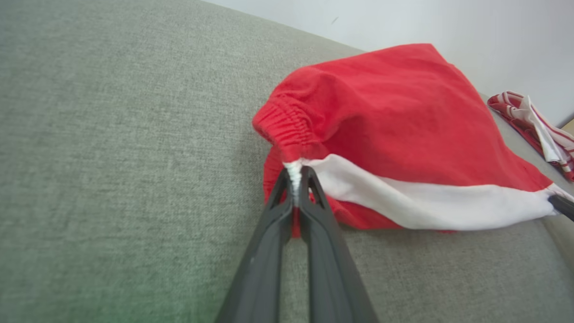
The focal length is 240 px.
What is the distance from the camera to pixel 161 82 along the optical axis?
138mm

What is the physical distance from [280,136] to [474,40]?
784 millimetres

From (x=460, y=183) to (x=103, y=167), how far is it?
7.37 inches

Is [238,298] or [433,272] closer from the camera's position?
[238,298]

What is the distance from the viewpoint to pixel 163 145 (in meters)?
0.114

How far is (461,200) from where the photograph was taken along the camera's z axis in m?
0.138

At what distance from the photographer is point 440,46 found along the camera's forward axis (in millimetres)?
593

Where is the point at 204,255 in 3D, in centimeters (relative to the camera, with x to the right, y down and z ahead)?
(-3.2, 3.7, 9.3)

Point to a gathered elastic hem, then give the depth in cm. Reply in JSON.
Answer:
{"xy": [285, 123], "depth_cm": 10.5}

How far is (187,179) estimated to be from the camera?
108 mm

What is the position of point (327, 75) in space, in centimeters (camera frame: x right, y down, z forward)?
(2.0, -4.3, 11.4)

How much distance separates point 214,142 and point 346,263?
9.1cm

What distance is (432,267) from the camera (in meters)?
0.131

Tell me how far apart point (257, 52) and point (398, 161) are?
151 millimetres

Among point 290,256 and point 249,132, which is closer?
point 290,256

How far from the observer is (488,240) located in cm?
16.0

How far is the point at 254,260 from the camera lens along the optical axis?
0.062 meters

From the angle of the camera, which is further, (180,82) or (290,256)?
(180,82)
